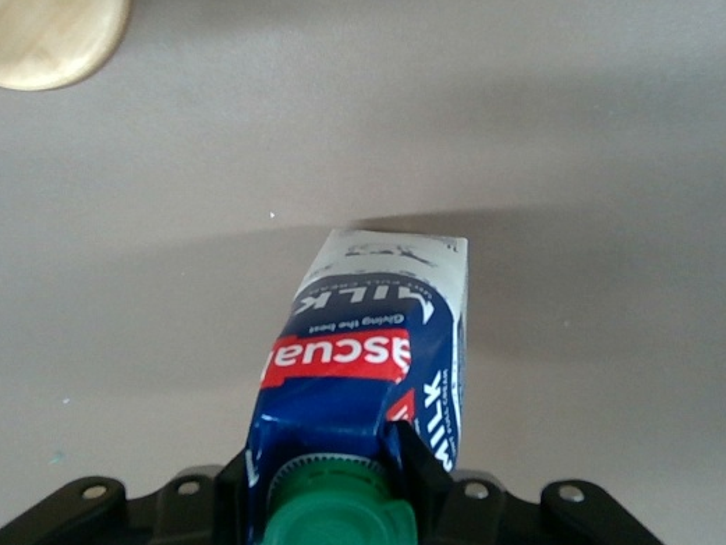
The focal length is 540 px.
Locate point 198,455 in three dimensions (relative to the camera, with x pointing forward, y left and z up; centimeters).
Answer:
(39.8, 12.0, -13.3)

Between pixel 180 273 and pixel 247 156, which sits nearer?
pixel 247 156

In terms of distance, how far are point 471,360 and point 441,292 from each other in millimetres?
181

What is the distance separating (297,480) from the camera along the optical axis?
11.9 centimetres

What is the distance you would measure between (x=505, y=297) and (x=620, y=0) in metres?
0.180

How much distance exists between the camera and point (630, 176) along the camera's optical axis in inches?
12.36

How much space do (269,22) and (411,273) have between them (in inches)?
7.20

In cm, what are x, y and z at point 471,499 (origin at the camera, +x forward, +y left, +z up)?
(10.5, -2.1, -4.4)

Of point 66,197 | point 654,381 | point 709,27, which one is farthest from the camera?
point 654,381

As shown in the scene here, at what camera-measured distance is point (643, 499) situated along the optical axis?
39.2cm

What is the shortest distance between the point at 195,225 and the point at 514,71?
211 mm

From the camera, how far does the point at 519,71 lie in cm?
29.8

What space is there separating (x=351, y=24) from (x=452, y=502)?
0.865ft

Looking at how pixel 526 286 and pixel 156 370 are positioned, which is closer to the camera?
pixel 526 286

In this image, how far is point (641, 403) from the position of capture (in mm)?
365

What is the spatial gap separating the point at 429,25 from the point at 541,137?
90 mm

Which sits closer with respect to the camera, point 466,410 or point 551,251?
point 551,251

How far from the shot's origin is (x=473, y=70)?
0.980 ft

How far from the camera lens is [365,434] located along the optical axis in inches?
4.79

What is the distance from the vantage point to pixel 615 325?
1.136ft

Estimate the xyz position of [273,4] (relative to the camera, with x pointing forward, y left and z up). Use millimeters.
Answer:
(292, 49, 147)

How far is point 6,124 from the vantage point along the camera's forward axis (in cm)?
32.2

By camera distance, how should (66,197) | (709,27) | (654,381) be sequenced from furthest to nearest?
(654,381) → (66,197) → (709,27)
